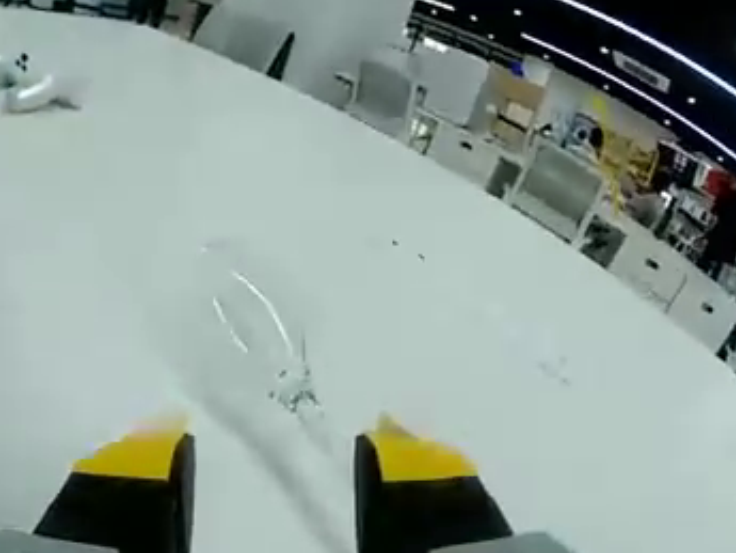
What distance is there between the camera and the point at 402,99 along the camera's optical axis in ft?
8.082

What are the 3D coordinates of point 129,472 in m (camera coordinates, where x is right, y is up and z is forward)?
(-0.046, -0.043, 0.078)

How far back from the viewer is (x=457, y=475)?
0.299ft

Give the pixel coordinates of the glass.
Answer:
(261, 327)

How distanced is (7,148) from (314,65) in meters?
2.595

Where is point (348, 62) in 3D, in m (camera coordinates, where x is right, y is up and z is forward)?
(-0.089, 1.460, 2.884)

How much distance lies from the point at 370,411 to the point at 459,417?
0.079 m

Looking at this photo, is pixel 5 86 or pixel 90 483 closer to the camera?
pixel 90 483

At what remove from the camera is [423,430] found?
0.301m

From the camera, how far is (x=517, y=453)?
318 mm

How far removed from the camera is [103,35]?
3.441 ft

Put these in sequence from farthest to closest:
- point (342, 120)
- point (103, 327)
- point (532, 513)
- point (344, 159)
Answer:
1. point (342, 120)
2. point (344, 159)
3. point (532, 513)
4. point (103, 327)

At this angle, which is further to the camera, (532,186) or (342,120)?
(532,186)

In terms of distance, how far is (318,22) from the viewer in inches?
98.00

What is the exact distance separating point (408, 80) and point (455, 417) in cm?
239.1

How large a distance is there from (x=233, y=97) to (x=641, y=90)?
5.954 m

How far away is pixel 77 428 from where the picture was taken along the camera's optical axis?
0.179 m

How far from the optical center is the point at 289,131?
32.33 inches
